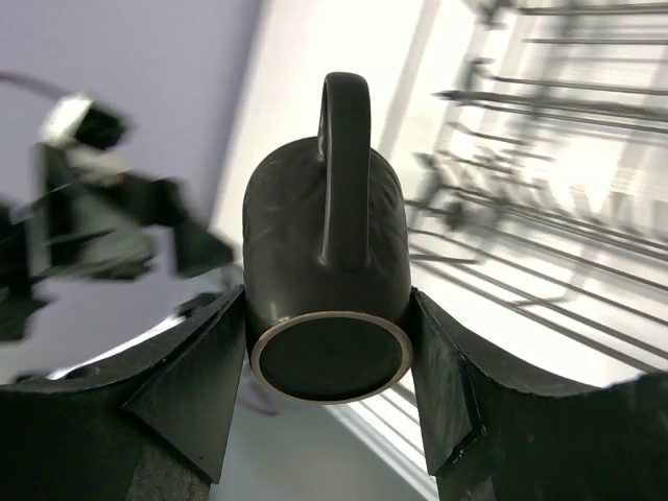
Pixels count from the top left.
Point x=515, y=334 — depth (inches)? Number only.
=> 16.8
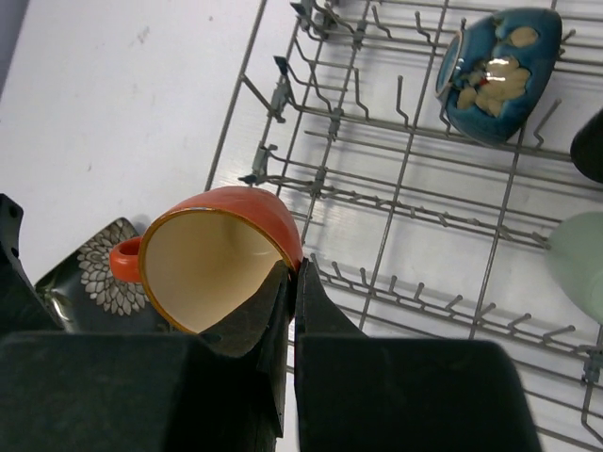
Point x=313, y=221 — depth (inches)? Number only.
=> 18.1
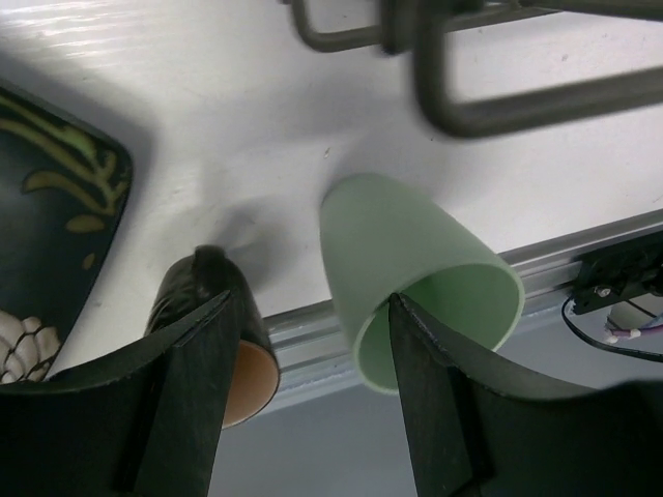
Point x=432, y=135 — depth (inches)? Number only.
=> 9.3
